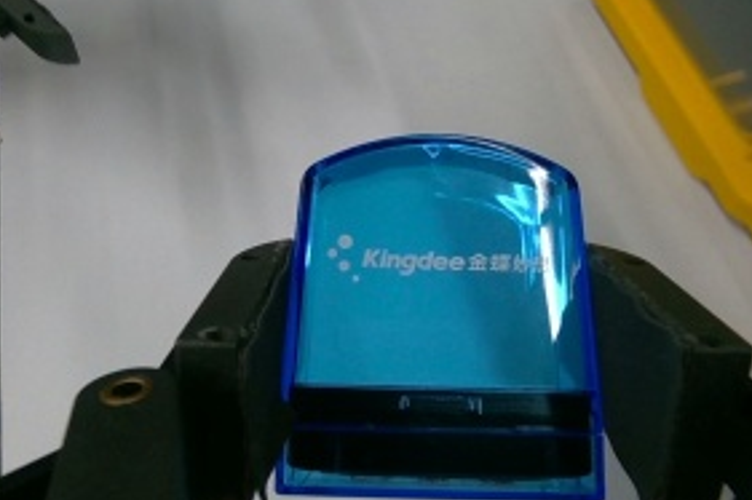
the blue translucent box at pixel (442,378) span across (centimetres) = 4
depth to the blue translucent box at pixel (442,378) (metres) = 0.08
